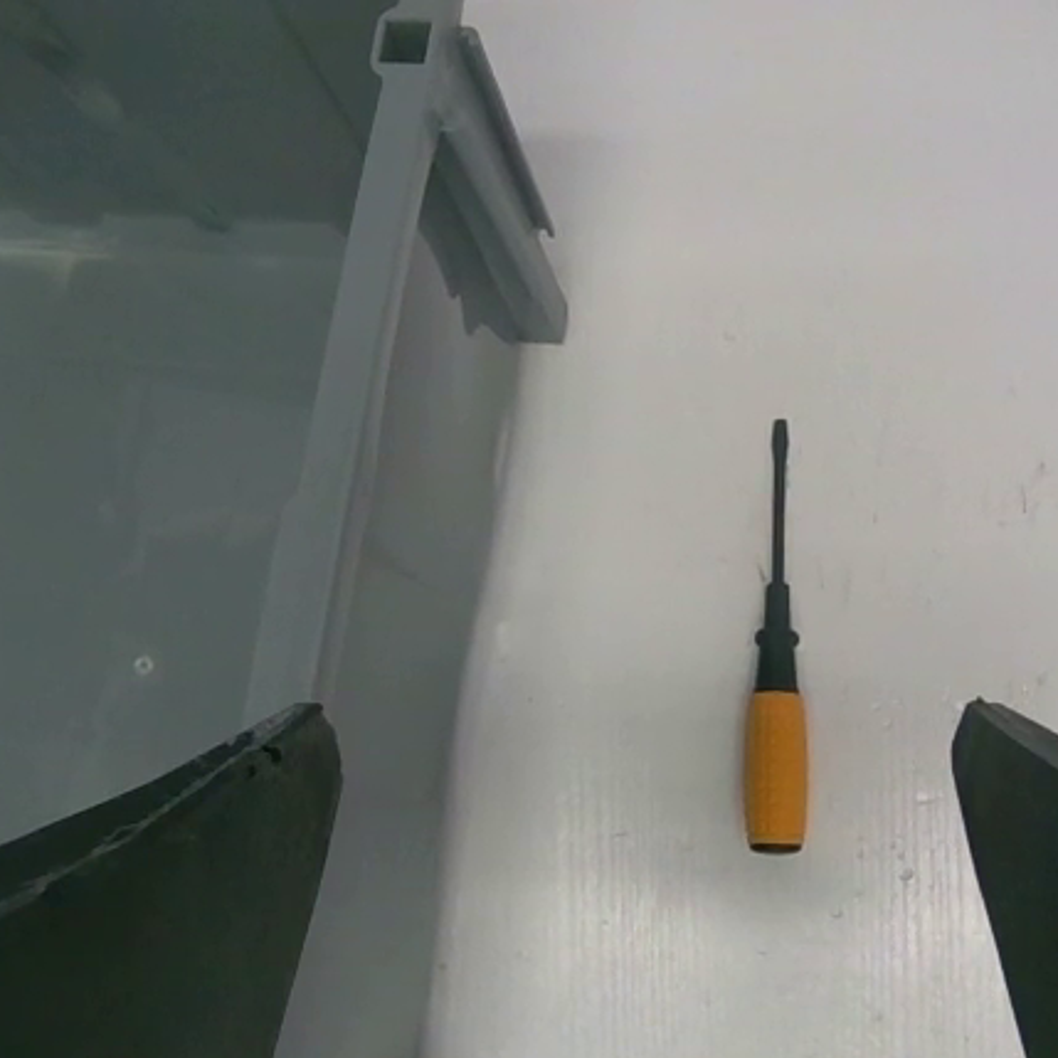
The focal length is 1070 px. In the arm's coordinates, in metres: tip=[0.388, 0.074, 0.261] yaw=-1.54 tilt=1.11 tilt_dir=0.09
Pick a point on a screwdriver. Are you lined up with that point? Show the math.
Screwdriver: at (775, 728)
Going straight down, the gripper lands at: (730, 798)
Gap right in the picture: about 0.017 m
Gap up in the picture: about 0.023 m
Picture right, in the arm's axes = (cos(yaw), sin(yaw)) = (cos(-1.54), sin(-1.54)) = (0.031, -1.000)
Picture up, in the arm's axes = (-sin(yaw), cos(yaw)) = (1.000, 0.031)
Move = gap right * picture right + gap up * picture up = 0.017 * (0.031, -1.000) + 0.023 * (1.000, 0.031) = (0.024, -0.016) m
New position = tip + move = (0.388, 0.074) + (0.024, -0.016) = (0.412, 0.058) m
Length of the move = sqrt(0.024^2 + (-0.016)^2) = 0.029 m
Lined up (within 0.02 m)? 0.029 >= 0.02, so no
